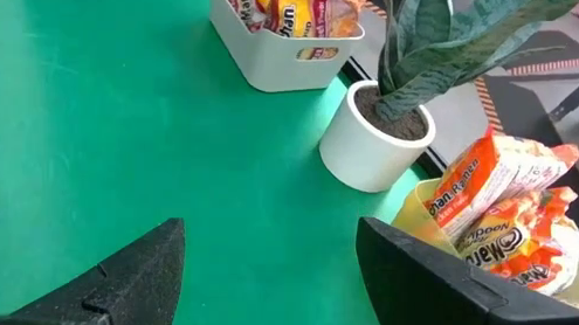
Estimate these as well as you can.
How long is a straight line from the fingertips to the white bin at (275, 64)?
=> 350 millimeters.
